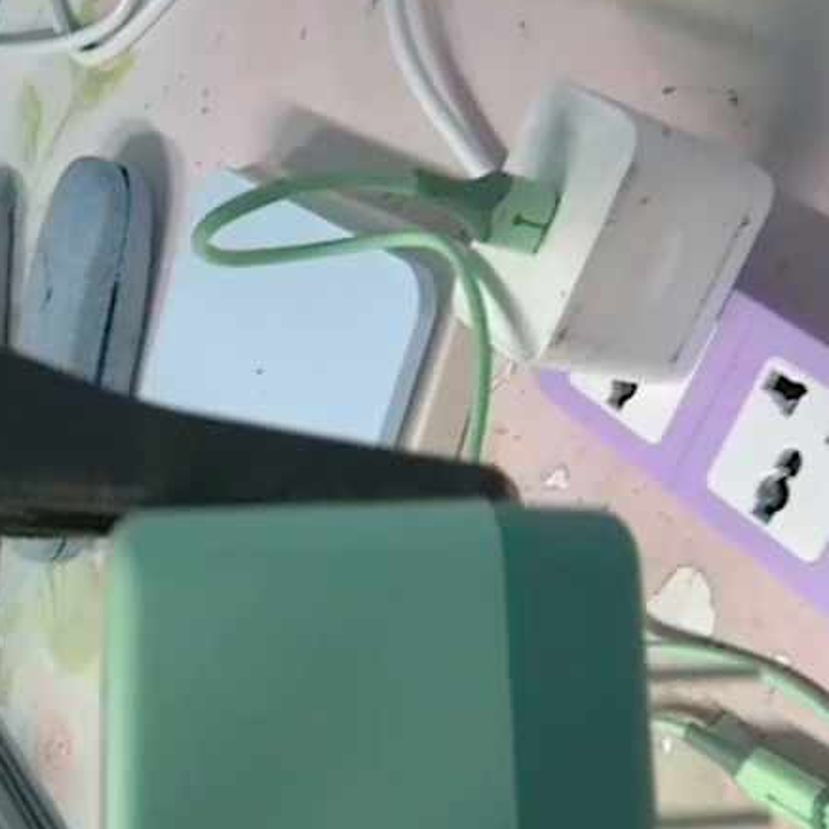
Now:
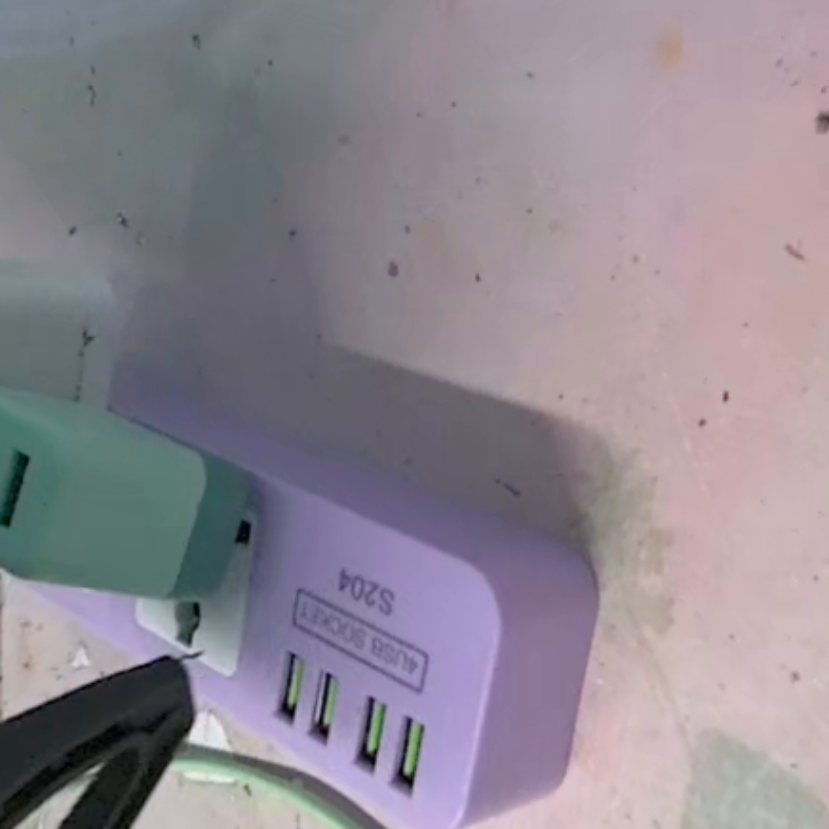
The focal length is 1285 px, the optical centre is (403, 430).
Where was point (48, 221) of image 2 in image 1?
[637, 71]
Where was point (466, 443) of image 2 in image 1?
out of view
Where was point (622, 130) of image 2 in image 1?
out of view
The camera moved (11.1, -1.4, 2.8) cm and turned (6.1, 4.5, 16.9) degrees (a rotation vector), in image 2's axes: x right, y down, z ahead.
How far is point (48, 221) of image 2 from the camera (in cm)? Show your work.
Match in image 1: (637, 71)
Lens distortion: small, but non-square pixels can throw off triangulation
Depth ≈ 35.4 cm
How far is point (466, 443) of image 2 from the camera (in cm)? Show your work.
Match in image 1: out of view, so can't triangulate
Depth ≈ 26.1 cm
